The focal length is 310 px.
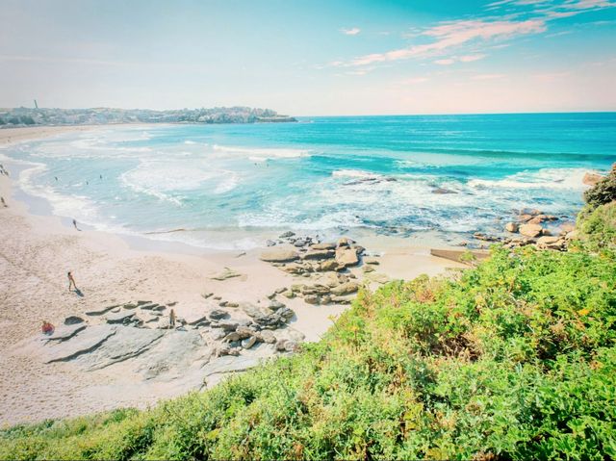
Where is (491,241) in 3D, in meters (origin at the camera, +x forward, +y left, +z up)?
(21.14, -12.53, -0.72)

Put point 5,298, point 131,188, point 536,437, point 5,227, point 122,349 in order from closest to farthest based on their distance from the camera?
point 536,437 → point 122,349 → point 5,298 → point 5,227 → point 131,188

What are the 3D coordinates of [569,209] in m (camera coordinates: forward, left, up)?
(27.53, -23.25, 1.88)

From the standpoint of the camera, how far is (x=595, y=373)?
430 centimetres

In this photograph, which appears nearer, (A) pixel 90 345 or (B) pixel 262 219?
(A) pixel 90 345

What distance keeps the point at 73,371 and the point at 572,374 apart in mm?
14875

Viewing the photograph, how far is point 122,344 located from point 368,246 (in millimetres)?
15193

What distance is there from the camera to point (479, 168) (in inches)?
1767

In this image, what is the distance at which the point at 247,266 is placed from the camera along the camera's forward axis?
63.7ft

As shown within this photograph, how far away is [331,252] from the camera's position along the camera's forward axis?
20391 millimetres

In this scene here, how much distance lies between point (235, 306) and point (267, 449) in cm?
1137

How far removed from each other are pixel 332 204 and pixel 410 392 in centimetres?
2682

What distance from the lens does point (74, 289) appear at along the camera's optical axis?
16.8 metres

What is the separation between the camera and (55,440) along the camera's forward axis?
6492 mm

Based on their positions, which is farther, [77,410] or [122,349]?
[122,349]

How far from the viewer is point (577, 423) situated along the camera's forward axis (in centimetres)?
373

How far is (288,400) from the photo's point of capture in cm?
502

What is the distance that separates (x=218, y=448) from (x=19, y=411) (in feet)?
33.1

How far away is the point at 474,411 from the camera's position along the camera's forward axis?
4359mm

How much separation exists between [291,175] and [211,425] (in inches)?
1591

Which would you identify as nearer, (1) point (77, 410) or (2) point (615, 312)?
(2) point (615, 312)

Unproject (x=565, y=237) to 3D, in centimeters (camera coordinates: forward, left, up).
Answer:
(1984, -1651, -43)

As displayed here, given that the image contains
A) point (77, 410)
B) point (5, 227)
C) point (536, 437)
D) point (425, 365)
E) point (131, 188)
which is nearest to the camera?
point (536, 437)
